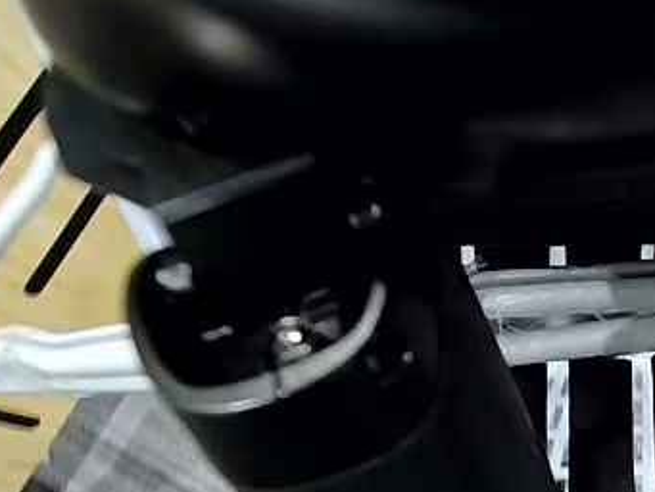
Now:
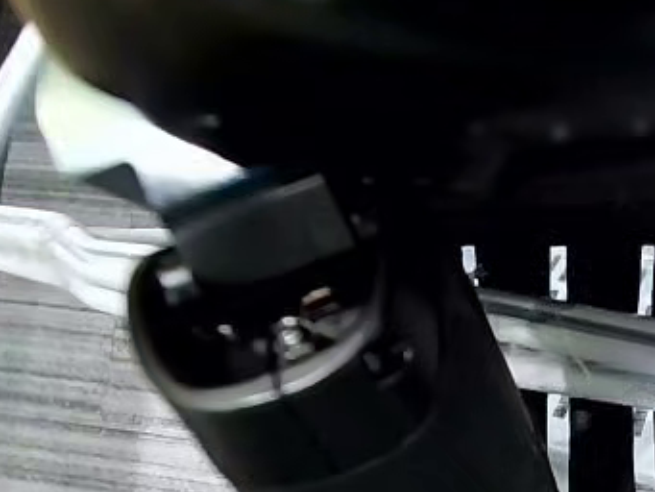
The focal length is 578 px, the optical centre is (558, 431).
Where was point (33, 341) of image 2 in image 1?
hidden
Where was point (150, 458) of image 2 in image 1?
hidden
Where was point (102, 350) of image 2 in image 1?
hidden
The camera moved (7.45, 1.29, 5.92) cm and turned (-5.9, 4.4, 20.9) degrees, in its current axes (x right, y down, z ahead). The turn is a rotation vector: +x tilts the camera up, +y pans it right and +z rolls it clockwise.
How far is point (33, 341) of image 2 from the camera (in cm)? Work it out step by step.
Match in image 1: hidden, so can't triangulate
Estimated depth ≈ 65.7 cm
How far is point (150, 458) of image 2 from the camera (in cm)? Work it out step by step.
Match in image 1: hidden, so can't triangulate
Estimated depth ≈ 62.7 cm
